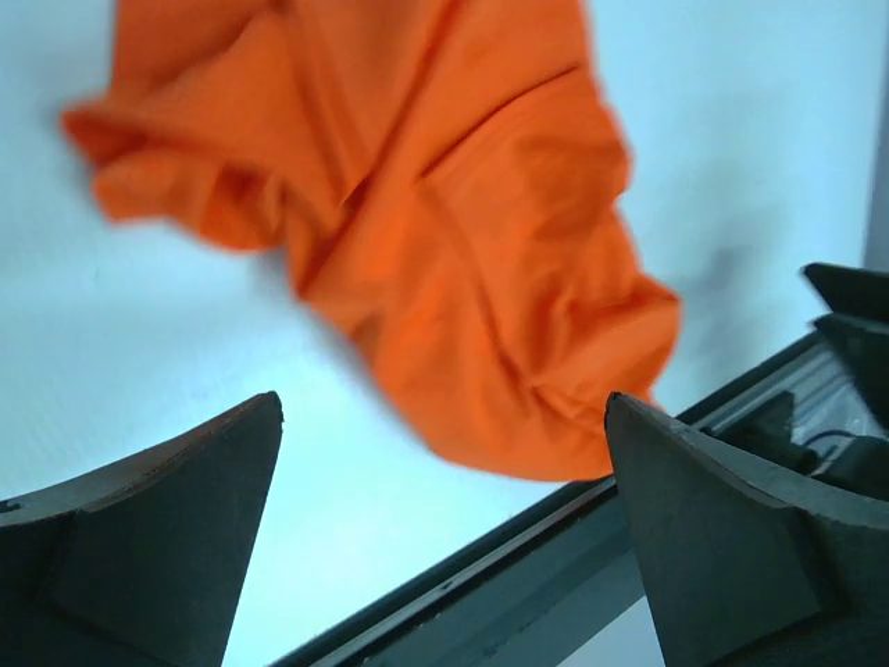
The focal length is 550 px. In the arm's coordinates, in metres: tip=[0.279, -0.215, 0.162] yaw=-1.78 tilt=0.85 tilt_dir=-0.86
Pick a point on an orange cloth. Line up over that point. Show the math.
Orange cloth: pixel (427, 149)
Spot straight below the gripper: (278, 318)
Error right in the picture ≈ 0.064 m
Error up in the picture ≈ 0.078 m
Picture right, in the arm's axes = (cos(yaw), sin(yaw)) = (cos(-1.78), sin(-1.78)) = (-0.208, -0.978)
Picture up, in the arm's axes = (-sin(yaw), cos(yaw)) = (0.978, -0.208)
Move = error right * picture right + error up * picture up = 0.064 * (-0.208, -0.978) + 0.078 * (0.978, -0.208) = (0.063, -0.079) m
New position = tip + move = (0.279, -0.215) + (0.063, -0.079) = (0.342, -0.294) m
Length of the move = sqrt(0.063^2 + (-0.079)^2) = 0.101 m
Lined up before the move (within 0.02 m)? 0.101 >= 0.02, so no
